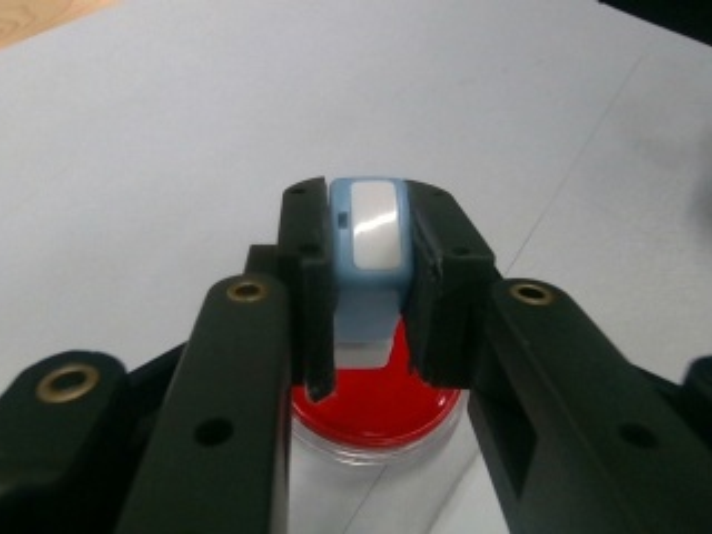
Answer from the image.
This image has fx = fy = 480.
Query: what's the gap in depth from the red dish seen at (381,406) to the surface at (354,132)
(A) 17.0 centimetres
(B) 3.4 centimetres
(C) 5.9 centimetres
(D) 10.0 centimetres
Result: D
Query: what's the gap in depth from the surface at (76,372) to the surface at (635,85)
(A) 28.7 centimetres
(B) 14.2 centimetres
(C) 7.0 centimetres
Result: A
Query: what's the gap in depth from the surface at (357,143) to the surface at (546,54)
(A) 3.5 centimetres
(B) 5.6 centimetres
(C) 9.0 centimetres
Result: C
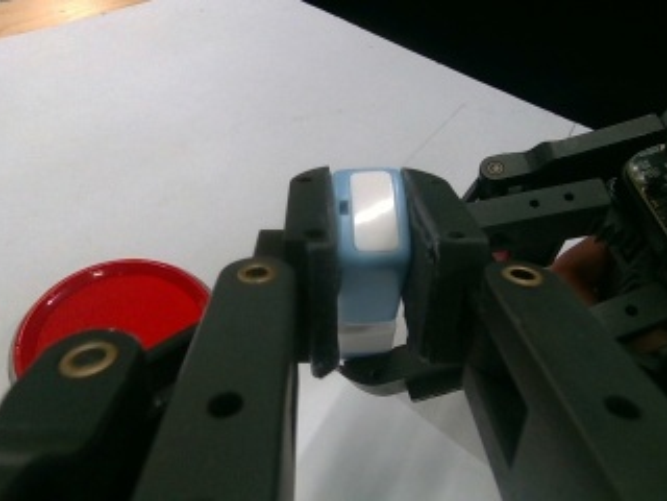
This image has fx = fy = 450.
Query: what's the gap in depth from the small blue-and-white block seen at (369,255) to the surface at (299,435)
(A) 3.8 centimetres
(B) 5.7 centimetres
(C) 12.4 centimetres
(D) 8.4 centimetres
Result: D
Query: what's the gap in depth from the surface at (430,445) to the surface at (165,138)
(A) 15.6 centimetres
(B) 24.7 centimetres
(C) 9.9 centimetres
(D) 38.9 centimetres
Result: C
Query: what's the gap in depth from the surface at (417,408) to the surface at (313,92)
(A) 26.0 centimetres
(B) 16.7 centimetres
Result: B
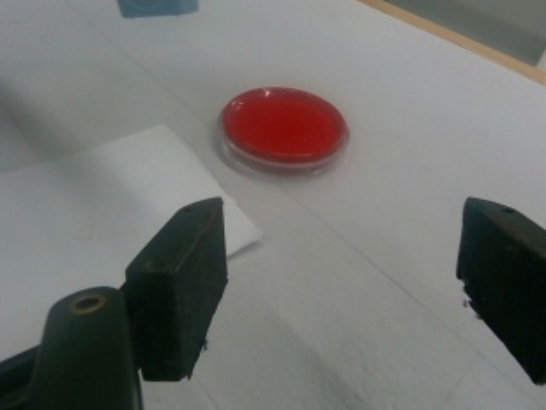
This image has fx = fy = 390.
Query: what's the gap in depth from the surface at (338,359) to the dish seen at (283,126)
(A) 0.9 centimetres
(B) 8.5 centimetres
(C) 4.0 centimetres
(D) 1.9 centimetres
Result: B
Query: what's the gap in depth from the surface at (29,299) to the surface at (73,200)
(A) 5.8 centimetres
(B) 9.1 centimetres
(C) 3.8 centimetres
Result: C
